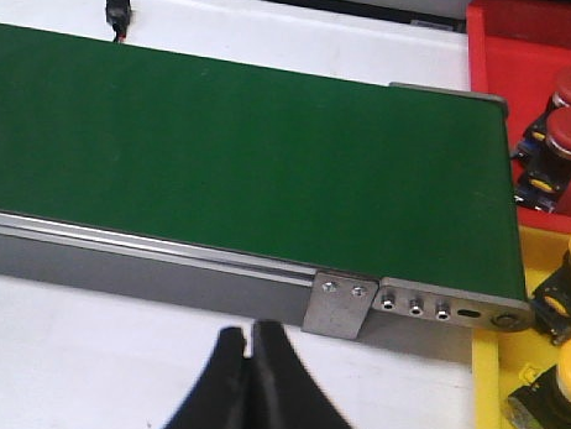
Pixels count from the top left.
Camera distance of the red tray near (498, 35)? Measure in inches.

about 22.0 inches

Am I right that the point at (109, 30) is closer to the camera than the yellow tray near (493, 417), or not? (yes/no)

no

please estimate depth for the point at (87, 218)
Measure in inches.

about 12.6 inches

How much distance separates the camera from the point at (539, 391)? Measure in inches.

about 12.7 inches

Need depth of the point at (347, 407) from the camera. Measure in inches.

about 13.7 inches

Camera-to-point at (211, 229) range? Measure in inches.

about 12.8 inches

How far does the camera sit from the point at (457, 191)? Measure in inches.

about 14.2 inches

